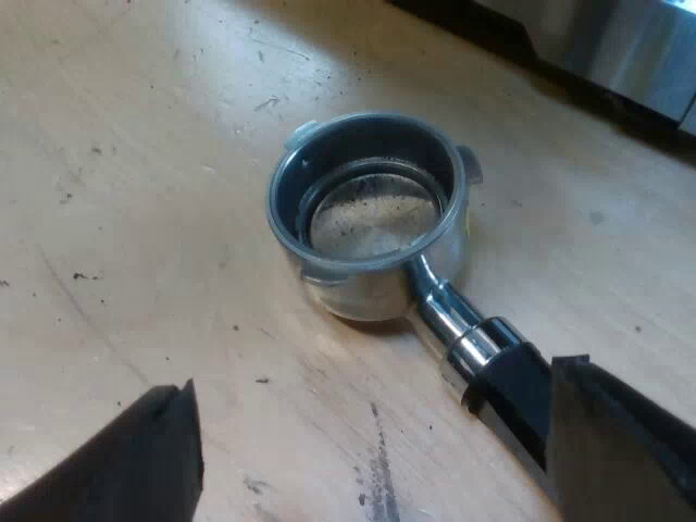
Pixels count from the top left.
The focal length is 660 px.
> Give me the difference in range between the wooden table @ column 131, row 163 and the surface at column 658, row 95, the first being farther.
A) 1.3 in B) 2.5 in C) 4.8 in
A
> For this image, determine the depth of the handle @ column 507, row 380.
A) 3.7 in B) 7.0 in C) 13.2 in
B
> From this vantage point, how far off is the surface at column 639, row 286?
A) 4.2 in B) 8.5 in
B
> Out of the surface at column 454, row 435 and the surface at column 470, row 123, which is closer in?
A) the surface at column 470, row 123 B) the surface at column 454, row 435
B
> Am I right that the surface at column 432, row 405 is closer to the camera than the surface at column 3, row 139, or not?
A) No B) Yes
B
